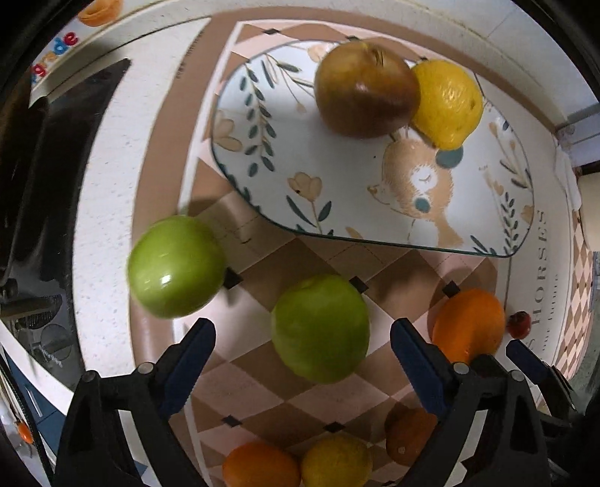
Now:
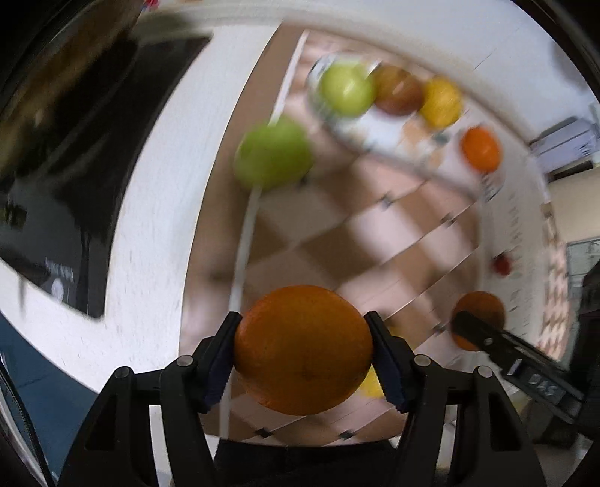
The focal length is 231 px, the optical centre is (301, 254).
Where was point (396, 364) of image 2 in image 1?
on the gripper
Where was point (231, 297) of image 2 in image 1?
[190, 402]
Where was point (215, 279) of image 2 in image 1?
hidden
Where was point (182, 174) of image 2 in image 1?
[114, 278]
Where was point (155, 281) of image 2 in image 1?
hidden
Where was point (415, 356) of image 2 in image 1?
on the gripper
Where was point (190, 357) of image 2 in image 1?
on the gripper
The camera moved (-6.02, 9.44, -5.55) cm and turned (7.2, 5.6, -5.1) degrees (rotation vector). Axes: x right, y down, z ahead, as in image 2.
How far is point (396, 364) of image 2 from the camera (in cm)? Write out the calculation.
Same point in image 1: it moves with the camera, so can't triangulate
Depth by eye ≈ 7.5 cm
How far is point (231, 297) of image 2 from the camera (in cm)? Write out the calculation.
Same point in image 1: (190, 402)
Lens distortion: too large to triangulate
Depth by eye ≈ 17.3 cm
